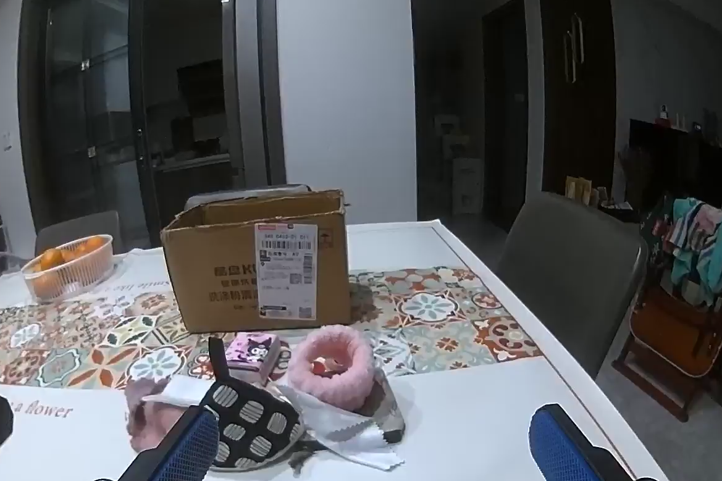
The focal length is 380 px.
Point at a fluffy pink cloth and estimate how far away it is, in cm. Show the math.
Position in the image: (337, 343)
Opposite edges: (294, 349), (373, 378)
Span in the image = sqrt((373 - 294)^2 + (378 - 349)^2) = 84 px
Real span ≈ 6.9 cm
Distance = focal length * real span / span in the image = 380 * 6.9 / 84 = 31.2 cm
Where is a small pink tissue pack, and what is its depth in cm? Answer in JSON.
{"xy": [251, 354], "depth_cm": 38.6}
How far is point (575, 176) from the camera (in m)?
2.407
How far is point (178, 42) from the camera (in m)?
2.779
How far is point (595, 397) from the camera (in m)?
0.329
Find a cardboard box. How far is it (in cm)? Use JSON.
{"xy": [251, 262], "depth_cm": 43.4}
